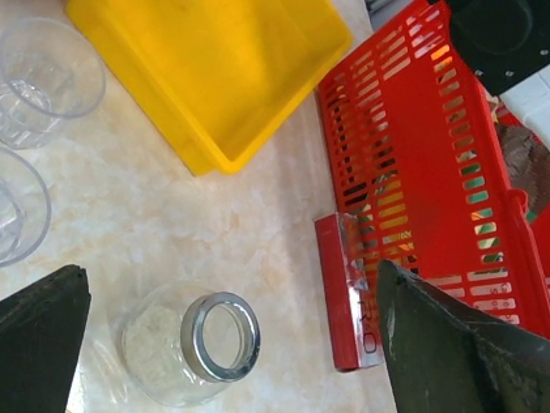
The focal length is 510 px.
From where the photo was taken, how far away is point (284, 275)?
606 mm

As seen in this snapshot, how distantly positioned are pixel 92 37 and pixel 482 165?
0.418 meters

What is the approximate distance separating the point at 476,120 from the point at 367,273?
8.74 inches

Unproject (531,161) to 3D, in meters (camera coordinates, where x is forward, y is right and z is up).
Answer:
(0.693, 0.330, 0.058)

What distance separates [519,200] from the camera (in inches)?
20.26

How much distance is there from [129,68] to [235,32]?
224mm

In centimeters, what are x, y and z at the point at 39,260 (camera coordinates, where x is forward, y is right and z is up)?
(41.0, -19.7, -4.5)

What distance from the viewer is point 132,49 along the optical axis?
463 mm

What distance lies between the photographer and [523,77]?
321 millimetres

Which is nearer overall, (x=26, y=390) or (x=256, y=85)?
(x=26, y=390)

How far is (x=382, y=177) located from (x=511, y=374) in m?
0.592

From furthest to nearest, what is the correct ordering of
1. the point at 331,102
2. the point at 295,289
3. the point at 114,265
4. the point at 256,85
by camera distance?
the point at 331,102 → the point at 256,85 → the point at 295,289 → the point at 114,265

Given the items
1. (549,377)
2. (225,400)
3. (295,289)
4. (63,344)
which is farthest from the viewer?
(295,289)

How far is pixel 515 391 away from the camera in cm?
7.8

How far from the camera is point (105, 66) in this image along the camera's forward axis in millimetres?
512

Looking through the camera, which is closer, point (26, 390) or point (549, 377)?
point (549, 377)

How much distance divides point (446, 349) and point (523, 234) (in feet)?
1.497

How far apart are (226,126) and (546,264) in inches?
20.25

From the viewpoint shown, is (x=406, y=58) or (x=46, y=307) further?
(x=406, y=58)

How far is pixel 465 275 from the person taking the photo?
55.8 centimetres

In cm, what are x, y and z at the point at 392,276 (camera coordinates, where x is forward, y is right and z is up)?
(13.6, 3.0, -1.8)

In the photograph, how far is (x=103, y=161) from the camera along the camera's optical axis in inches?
18.86

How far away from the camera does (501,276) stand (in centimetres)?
52.8
